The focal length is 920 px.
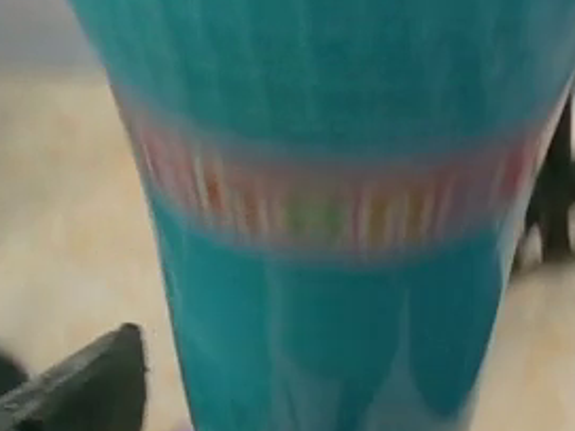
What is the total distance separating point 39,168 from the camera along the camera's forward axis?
0.658 meters

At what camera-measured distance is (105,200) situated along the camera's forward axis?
2.028 feet

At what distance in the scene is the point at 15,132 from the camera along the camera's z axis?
70.4 centimetres

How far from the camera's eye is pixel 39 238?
599mm

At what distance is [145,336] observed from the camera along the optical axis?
514 millimetres

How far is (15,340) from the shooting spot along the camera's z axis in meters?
0.529

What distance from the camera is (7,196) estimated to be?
64.1cm

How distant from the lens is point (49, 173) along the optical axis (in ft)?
2.143

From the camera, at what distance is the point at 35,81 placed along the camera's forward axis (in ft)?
2.484
